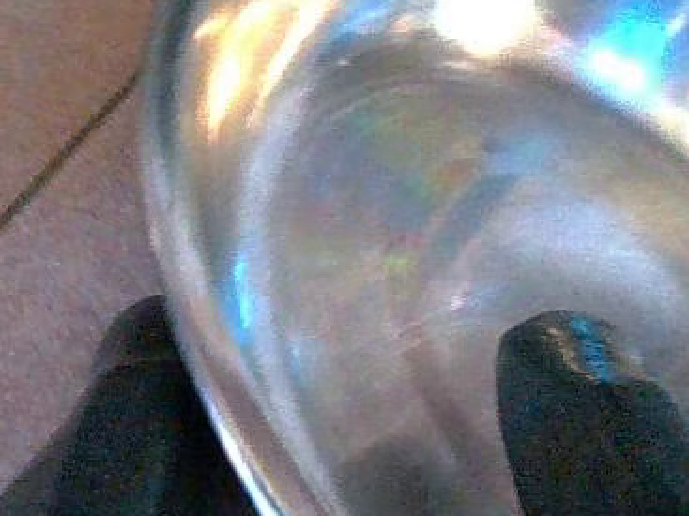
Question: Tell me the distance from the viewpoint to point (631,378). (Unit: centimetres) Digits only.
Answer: 8.1

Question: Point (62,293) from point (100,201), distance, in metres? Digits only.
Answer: 0.018

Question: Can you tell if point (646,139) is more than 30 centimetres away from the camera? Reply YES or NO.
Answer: NO

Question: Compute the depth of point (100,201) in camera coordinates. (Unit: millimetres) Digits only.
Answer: 117

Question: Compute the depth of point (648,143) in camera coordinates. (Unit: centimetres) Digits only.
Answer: 19.4

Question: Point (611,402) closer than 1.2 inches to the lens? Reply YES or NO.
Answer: NO

